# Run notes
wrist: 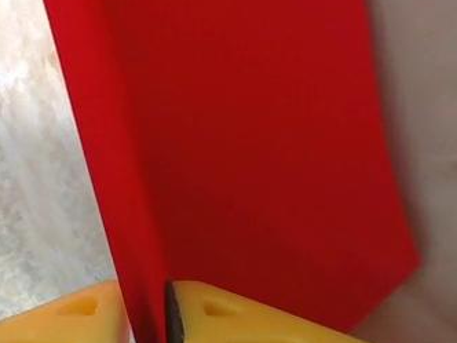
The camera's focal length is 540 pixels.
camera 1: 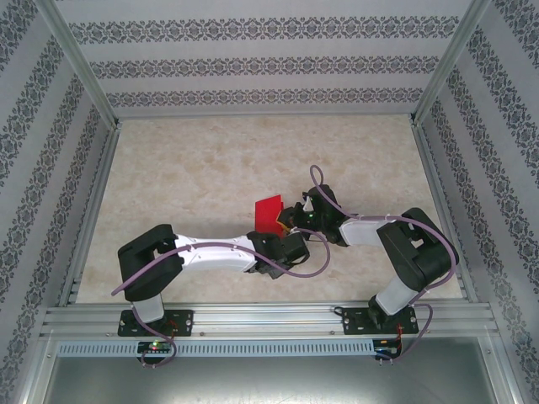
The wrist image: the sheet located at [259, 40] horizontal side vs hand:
right
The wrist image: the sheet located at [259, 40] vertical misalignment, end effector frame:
4 cm up
